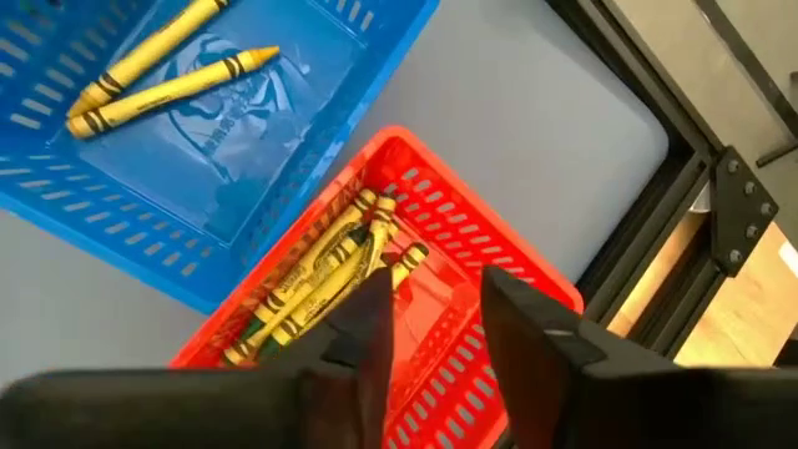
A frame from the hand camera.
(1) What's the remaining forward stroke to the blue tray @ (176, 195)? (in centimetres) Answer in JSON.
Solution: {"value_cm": 7.7}
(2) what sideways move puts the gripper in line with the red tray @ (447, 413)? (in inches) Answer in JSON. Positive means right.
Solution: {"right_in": 0.5}
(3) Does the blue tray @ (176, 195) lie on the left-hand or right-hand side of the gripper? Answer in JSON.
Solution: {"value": "left"}
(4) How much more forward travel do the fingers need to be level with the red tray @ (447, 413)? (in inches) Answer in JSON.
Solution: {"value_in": 1.9}
